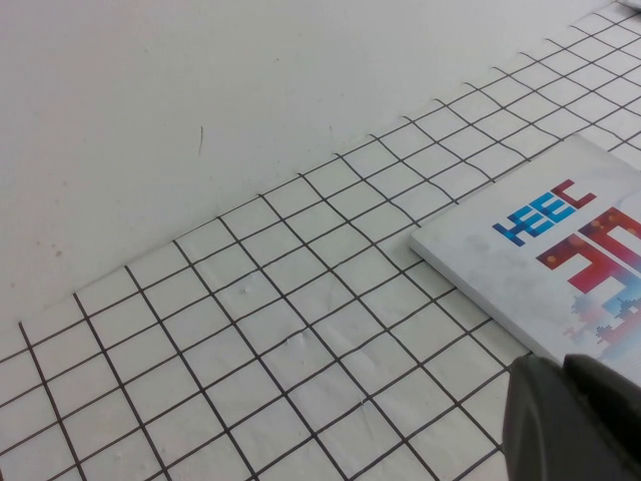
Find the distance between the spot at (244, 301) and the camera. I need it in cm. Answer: About 52.9 centimeters
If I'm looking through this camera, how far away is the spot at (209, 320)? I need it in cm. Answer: About 51.7 centimeters
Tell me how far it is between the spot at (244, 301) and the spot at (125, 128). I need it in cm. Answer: About 17.3 centimeters
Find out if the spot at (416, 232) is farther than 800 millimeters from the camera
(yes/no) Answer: No
